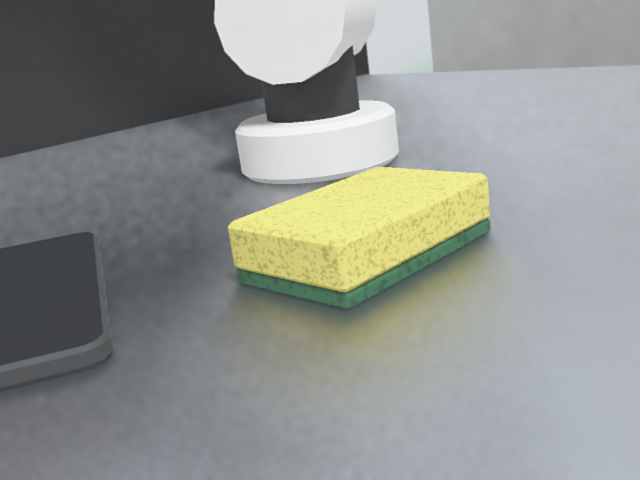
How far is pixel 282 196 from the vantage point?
0.44m

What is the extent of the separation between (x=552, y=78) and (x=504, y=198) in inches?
17.74

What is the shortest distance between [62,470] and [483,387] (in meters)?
0.11

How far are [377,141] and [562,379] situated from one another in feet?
0.93

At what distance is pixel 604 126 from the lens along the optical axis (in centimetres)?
50.7

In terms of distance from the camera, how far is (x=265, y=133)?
458mm

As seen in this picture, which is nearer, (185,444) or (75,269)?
(185,444)

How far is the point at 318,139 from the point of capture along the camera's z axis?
1.470 feet

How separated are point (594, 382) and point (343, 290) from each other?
0.09 m

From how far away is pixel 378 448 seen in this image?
0.18 metres

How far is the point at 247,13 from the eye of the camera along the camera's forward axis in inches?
17.39

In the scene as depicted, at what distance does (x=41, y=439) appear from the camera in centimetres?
20.5

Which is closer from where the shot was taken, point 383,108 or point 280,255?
point 280,255

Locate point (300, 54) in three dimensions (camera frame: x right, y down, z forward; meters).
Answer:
(-0.012, -0.110, 0.441)

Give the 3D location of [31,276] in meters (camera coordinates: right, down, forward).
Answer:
(-0.125, 0.016, 0.322)

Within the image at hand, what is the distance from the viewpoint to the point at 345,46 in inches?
17.98

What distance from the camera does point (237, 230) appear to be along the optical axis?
0.29m

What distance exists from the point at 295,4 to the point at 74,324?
249 mm

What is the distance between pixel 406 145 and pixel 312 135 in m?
0.11

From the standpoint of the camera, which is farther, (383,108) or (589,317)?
(383,108)

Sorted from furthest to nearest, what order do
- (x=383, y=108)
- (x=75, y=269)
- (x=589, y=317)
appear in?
(x=383, y=108) → (x=75, y=269) → (x=589, y=317)

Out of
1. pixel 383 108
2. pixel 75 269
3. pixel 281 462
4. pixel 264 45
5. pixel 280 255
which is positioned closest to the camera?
pixel 281 462

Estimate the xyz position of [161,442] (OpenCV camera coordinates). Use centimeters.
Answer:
(-4.2, 5.3, 19.6)
